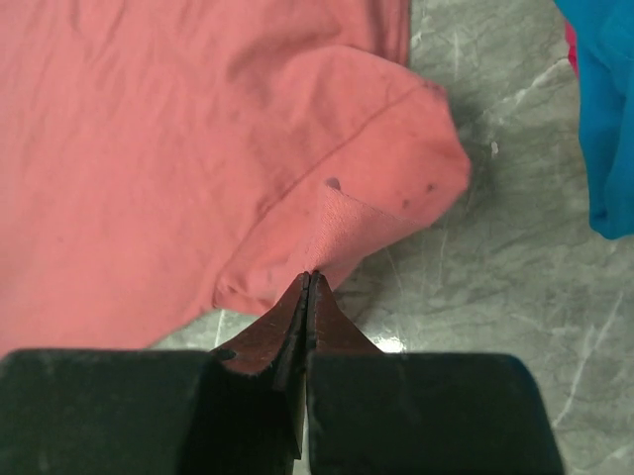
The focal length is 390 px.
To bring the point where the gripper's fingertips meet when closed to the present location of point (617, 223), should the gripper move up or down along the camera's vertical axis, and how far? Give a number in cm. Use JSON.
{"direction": "up", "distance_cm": 2.4}

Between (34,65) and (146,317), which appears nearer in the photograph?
(146,317)

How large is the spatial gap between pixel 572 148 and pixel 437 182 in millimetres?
81

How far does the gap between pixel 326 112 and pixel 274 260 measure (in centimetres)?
10.5

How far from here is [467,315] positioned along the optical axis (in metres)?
0.23

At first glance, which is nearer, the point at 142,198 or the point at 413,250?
the point at 413,250

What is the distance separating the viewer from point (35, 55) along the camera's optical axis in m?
0.38

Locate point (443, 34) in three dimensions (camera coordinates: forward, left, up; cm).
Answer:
(23.3, -7.1, 12.2)

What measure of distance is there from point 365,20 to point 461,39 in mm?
64

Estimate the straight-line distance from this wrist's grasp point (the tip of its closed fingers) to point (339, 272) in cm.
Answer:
1.8

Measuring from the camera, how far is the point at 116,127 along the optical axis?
34.0cm

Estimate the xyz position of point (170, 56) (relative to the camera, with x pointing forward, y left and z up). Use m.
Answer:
(0.315, 0.126, 0.146)

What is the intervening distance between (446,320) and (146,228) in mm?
249

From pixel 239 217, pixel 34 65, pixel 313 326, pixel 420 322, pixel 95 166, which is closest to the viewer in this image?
pixel 313 326

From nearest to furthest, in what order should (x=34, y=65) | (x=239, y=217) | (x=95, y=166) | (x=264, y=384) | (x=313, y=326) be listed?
(x=264, y=384), (x=313, y=326), (x=239, y=217), (x=95, y=166), (x=34, y=65)

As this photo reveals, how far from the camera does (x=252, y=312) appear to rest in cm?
28.6

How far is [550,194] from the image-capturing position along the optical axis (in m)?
0.21

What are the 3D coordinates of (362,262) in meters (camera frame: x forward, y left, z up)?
(0.254, -0.024, -0.018)

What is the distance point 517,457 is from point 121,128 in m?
0.38

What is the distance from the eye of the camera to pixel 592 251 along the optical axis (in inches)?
8.04

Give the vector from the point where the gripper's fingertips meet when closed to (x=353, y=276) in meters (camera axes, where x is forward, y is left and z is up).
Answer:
(0.108, -0.024, -0.009)

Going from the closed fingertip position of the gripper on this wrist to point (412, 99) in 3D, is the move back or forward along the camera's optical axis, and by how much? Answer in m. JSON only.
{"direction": "forward", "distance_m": 0.052}

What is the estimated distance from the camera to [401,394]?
3.2 centimetres

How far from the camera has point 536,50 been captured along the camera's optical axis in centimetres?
21.4

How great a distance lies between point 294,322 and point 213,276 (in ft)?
0.72

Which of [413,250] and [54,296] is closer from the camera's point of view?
[413,250]

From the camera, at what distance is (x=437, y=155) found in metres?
0.19
